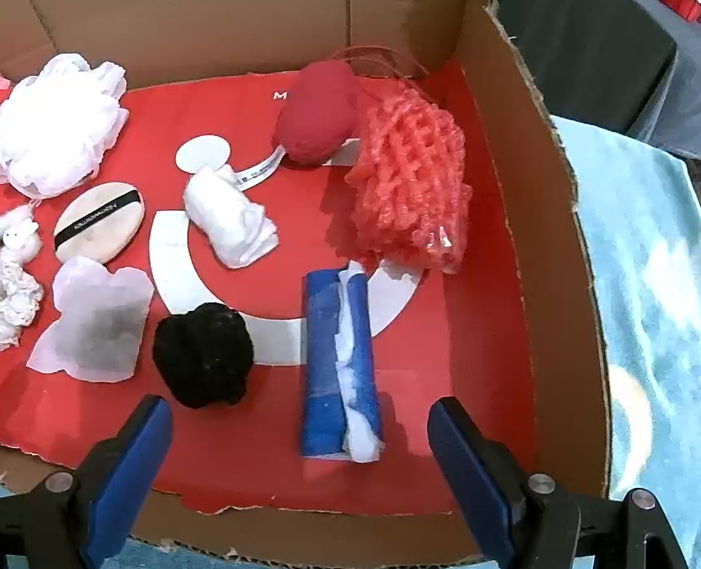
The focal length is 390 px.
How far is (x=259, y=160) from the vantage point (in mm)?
206

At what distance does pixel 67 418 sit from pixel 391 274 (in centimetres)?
16.4

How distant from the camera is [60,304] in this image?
142 mm

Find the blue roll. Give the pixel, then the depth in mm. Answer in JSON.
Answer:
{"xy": [338, 356], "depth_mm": 144}

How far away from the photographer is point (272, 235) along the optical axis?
0.575 ft

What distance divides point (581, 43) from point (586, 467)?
790 millimetres

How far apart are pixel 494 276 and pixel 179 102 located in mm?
221

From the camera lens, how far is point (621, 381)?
16.5 centimetres

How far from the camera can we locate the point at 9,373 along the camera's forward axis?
0.469 feet

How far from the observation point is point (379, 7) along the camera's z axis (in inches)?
7.53

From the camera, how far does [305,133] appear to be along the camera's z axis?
18.8 centimetres

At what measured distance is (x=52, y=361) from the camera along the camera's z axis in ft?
0.44

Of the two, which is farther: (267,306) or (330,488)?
(267,306)

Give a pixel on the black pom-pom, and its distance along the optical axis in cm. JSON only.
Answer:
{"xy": [204, 354], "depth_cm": 12.6}

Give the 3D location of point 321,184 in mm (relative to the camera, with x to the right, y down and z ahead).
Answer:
(-15, -52, 200)

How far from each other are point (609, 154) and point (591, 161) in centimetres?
2.7

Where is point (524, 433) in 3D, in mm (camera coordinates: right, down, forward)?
(65, 53, 127)

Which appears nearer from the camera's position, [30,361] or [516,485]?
[516,485]

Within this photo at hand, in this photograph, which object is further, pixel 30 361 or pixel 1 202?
pixel 1 202
